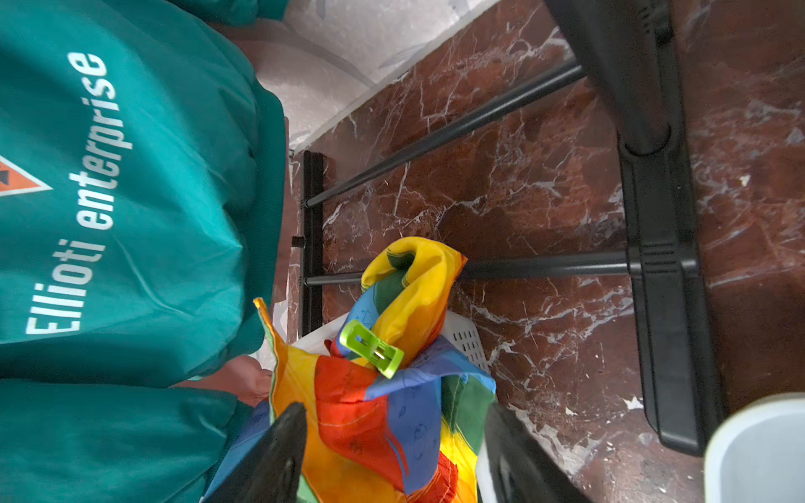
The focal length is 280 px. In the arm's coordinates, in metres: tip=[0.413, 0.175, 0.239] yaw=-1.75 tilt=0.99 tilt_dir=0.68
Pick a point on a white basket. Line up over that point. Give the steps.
White basket: pixel (465, 338)
Spot straight below the gripper: (595, 338)
Gap right in the picture ~ -0.096 m
Gap up in the picture ~ -0.007 m
Picture right, in the arm's axes = (cos(yaw), sin(yaw)) = (cos(-1.75), sin(-1.75)) = (-0.178, -0.984)
Picture up, in the arm's axes = (-sin(yaw), cos(yaw)) = (0.984, -0.178)
Move = gap right * picture right + gap up * picture up = -0.096 * (-0.178, -0.984) + (-0.007) * (0.984, -0.178) = (0.010, 0.096) m
Target = tip + move = (0.413, 0.175) + (0.010, 0.096) = (0.423, 0.271) m
Length of the move = sqrt(0.010**2 + 0.096**2) = 0.097 m
Lined up before moving (within 0.02 m)? 0.097 >= 0.02, so no
